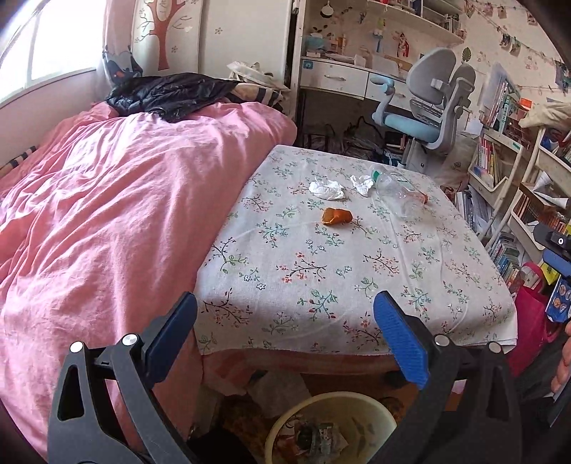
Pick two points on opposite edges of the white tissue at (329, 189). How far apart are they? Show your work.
Real size ≈ 6.5 cm
Edge pixels: (309, 186), (343, 191)
Size in the image = √((343 - 309)² + (191 - 186)²) = 34 px
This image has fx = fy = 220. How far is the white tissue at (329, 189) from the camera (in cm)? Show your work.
Distance from the camera = focal length × real size / size in the image = 220 × 6.5 / 34 = 42.1 cm
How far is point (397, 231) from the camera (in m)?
0.34
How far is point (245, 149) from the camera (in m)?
0.47
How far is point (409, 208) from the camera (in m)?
0.39
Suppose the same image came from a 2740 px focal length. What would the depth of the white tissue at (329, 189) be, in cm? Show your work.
Distance from the camera = focal length × real size / size in the image = 2740 × 6.5 / 34 = 523.8 cm
